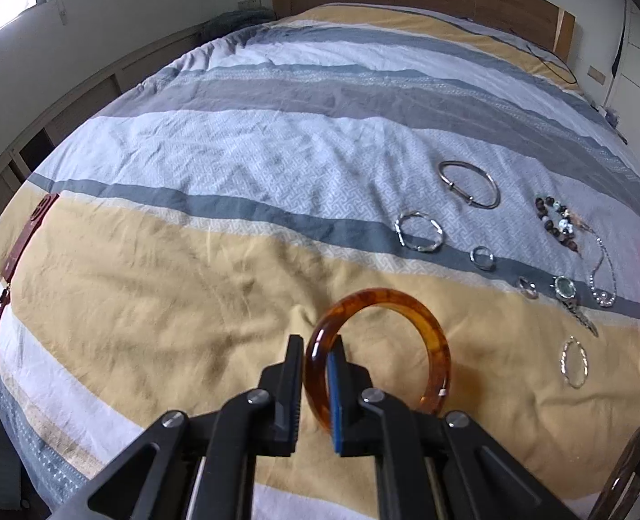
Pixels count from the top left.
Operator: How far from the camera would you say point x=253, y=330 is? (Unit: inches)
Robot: 6.4 in.
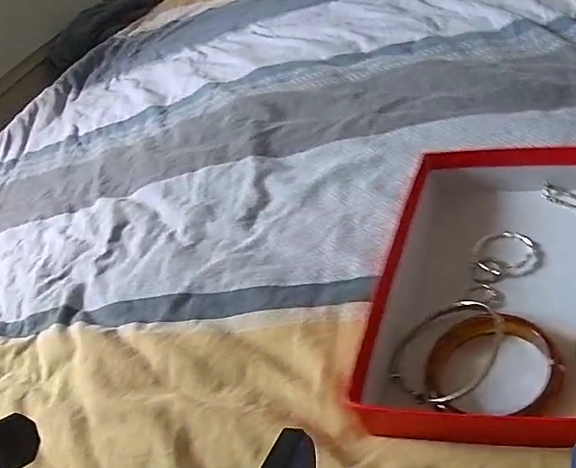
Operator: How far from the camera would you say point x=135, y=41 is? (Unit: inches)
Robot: 56.8 in.
